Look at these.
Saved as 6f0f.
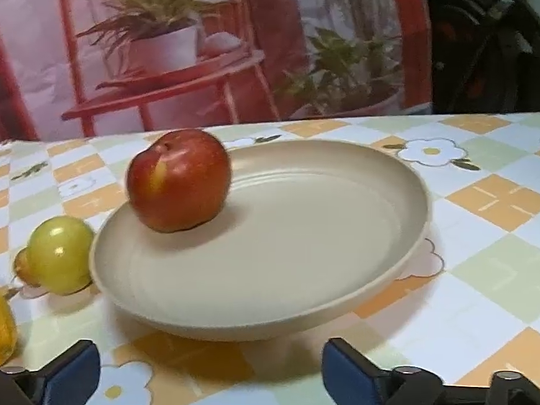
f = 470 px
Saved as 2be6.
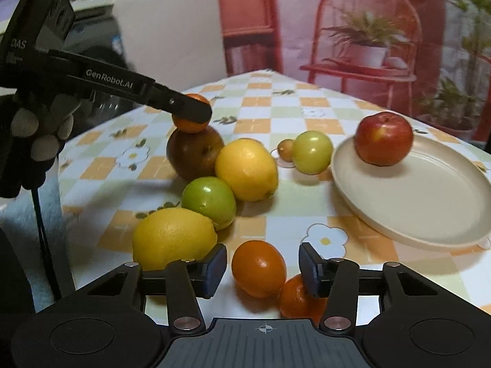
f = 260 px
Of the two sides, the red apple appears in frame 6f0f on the left.
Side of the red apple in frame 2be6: right.
